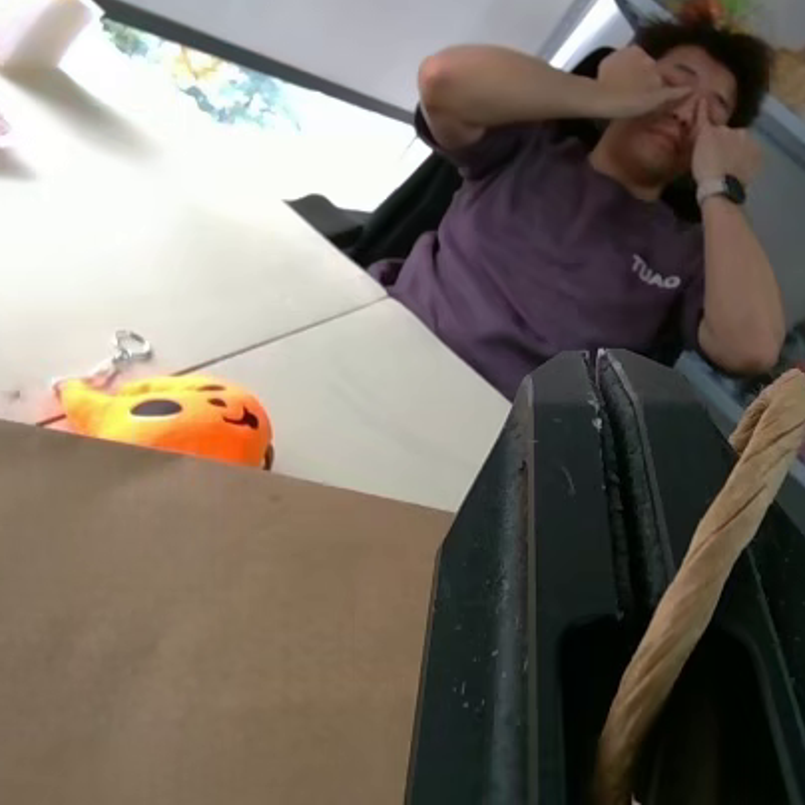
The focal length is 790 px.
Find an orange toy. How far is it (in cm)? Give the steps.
Pixel: (210, 417)
Edge pixels: (58, 389), (269, 429)
Apparent size = sqrt((269 - 58)**2 + (429 - 389)**2) = 215 px
Physical size ~ 9.1 cm
Depth = focal length * physical size / apparent size = 790 * 9.1 / 215 = 33.4 cm
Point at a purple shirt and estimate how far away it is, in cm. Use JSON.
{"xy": [546, 262], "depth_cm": 99.2}
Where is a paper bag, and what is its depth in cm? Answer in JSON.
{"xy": [118, 624], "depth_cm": 21.9}
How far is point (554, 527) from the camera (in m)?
0.063
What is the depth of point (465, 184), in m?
1.053
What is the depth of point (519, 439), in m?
0.076
